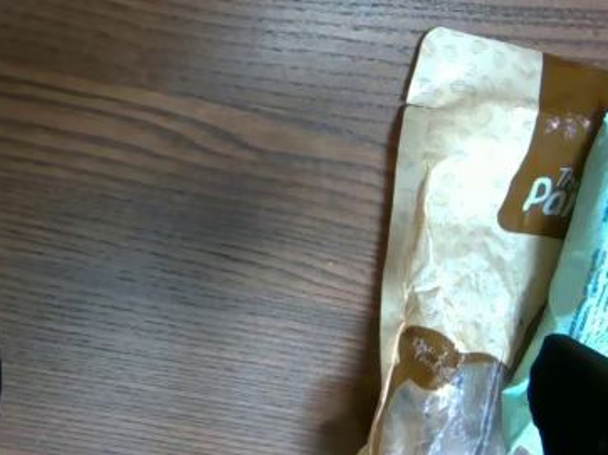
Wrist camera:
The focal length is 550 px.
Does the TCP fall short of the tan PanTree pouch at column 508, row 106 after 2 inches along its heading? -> Yes.
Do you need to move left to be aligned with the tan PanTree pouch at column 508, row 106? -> No.
